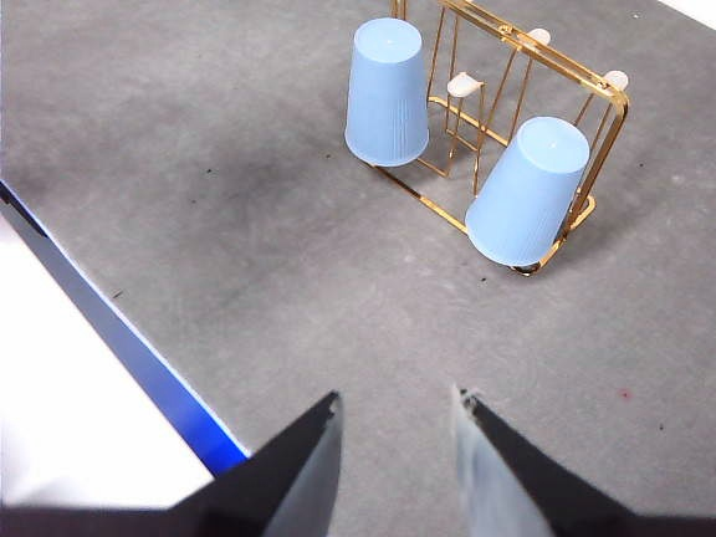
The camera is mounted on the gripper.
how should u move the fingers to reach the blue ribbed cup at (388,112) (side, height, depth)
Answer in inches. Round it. Left 1 inch, up 2 inches, forward 15 inches.
